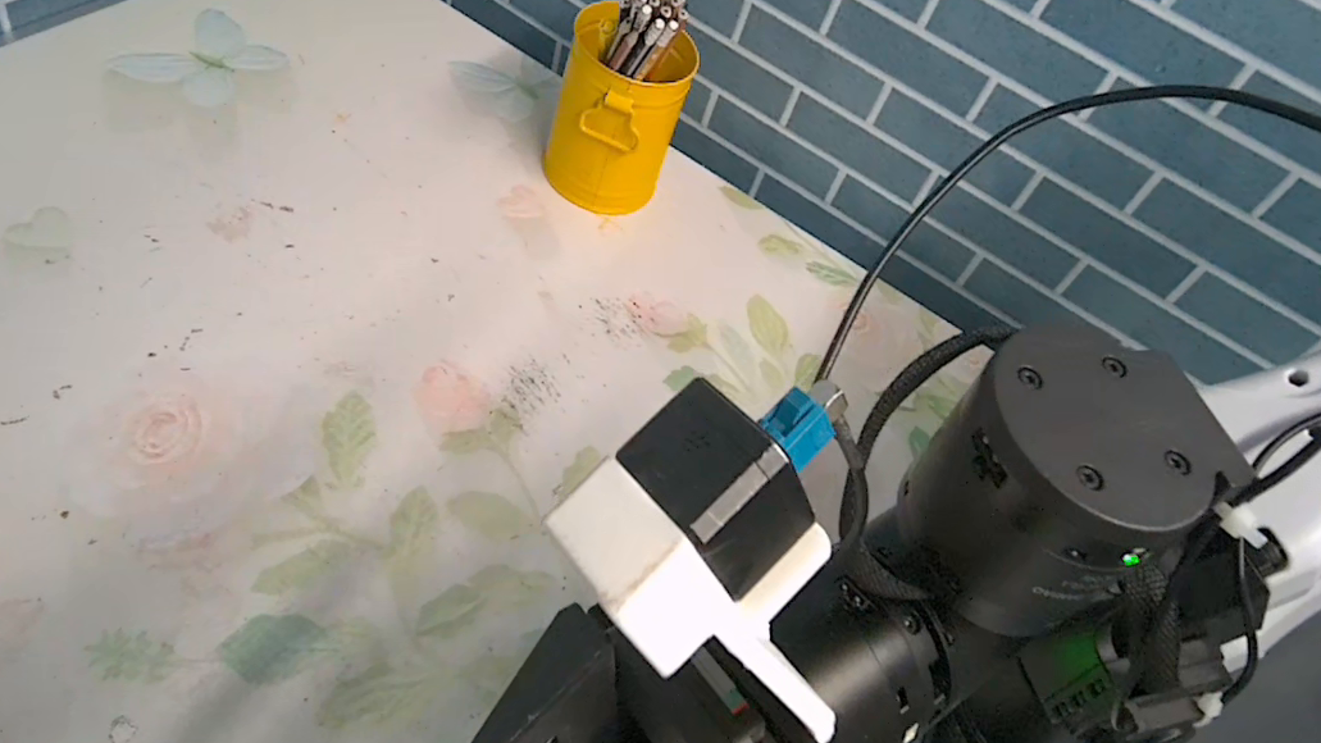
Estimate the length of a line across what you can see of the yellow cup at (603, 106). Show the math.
Actual span ≈ 8.3 cm
Opposite edges: (562, 92), (673, 131)
Span in pixels = sqrt((673 - 562)^2 + (131 - 92)^2) = 118 px
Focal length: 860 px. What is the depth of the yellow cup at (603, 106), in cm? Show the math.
Distance = focal length * actual span / span in pixels = 860 * 8.3 / 118 = 60.5 cm
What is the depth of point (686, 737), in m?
0.21
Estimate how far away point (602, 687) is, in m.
0.22
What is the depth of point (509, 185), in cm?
64.6
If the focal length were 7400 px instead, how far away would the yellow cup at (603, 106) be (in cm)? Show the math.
Distance = focal length * actual span / span in pixels = 7400 * 8.3 / 118 = 520.5 cm
